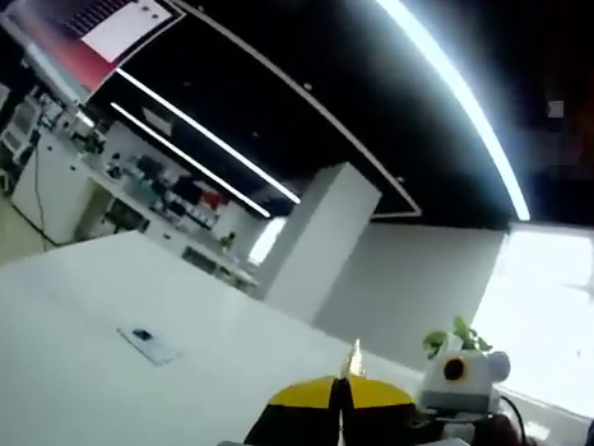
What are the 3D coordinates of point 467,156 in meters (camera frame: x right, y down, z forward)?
(1.662, -0.722, 2.268)

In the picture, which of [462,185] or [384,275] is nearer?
[462,185]

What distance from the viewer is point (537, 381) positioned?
4.168ft

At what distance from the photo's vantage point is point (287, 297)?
10.052 ft

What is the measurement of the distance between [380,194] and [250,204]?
2976mm

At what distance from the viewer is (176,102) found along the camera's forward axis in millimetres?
4368

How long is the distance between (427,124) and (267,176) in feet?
10.972

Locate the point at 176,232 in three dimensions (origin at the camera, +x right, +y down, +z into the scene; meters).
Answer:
(-1.146, 0.065, 2.391)

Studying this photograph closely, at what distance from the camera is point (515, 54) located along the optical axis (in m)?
1.127

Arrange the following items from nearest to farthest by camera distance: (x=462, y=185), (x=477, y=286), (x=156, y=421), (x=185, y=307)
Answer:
1. (x=156, y=421)
2. (x=185, y=307)
3. (x=477, y=286)
4. (x=462, y=185)

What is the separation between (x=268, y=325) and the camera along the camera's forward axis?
0.720m

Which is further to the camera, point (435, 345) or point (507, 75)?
point (507, 75)

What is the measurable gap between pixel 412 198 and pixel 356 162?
88.6cm

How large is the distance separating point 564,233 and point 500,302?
3.425 ft

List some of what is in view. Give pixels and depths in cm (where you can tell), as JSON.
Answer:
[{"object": "small flat card", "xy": [149, 343], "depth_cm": 23.7}, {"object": "white bench", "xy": [82, 352]}]

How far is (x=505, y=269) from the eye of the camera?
2156 mm

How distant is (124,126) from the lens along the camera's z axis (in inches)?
187.32

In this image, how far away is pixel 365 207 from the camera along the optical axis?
11.542ft
